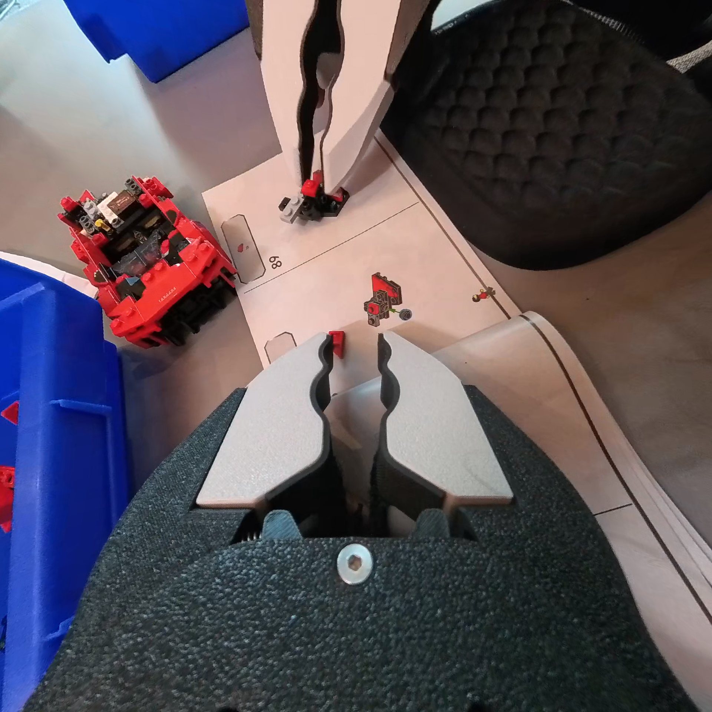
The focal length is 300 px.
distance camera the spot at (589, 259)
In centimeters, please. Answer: 14.1 centimeters
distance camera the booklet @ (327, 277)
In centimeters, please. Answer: 16.9 centimeters
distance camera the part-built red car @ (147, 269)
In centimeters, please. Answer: 15.9 centimeters
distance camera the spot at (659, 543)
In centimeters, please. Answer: 10.3 centimeters
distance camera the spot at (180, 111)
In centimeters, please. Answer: 24.8 centimeters
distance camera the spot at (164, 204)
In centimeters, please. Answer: 17.7 centimeters
